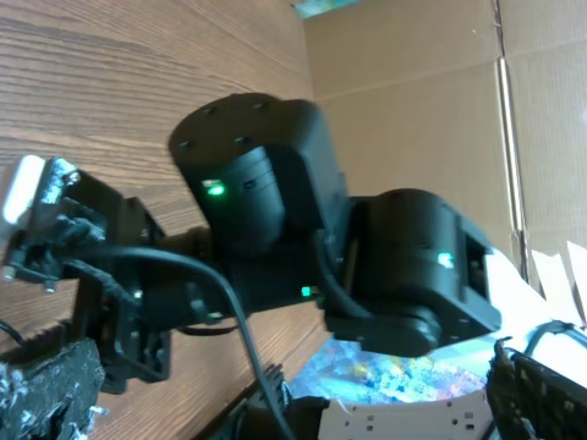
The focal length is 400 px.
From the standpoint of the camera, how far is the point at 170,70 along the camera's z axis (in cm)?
52.9

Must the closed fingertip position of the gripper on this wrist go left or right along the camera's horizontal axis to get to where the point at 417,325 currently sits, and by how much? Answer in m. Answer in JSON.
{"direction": "right", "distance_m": 0.057}

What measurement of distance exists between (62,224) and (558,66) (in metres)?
0.969

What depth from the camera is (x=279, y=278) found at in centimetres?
21.4

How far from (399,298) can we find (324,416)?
32.2 centimetres

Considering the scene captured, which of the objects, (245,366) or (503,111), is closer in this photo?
(245,366)

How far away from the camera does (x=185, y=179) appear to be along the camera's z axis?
16.9cm

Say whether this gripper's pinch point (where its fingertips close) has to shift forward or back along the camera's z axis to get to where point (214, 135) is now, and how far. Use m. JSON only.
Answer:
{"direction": "forward", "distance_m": 0.077}

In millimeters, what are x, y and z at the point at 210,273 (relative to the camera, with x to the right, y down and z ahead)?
(-43, 28, 208)

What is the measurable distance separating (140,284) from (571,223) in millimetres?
909

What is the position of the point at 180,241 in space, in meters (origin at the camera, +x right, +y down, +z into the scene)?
(-0.065, 0.012, 0.231)

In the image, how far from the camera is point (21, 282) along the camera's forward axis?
0.328 metres

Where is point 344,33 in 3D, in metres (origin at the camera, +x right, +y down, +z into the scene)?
(0.127, -0.466, 0.990)

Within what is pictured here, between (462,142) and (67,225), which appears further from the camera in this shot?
(462,142)

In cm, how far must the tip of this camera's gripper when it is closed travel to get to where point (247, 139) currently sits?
9.8

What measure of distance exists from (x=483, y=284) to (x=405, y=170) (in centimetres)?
77.9

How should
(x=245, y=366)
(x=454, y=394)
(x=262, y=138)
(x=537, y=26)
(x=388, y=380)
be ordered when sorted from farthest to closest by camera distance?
(x=388, y=380) → (x=454, y=394) → (x=537, y=26) → (x=245, y=366) → (x=262, y=138)

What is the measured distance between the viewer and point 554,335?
0.805 ft

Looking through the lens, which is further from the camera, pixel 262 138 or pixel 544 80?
pixel 544 80

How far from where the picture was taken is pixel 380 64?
0.960 metres

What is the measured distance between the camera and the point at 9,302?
0.319 metres

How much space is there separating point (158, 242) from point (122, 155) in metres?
0.246

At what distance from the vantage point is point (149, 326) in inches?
8.97

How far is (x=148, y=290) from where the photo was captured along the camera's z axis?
220 mm

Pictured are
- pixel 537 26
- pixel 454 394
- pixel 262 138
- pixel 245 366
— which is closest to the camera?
pixel 262 138

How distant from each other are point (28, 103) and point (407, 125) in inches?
31.20

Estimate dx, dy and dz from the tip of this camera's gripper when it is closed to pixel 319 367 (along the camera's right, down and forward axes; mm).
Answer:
(73, 378, 1013)
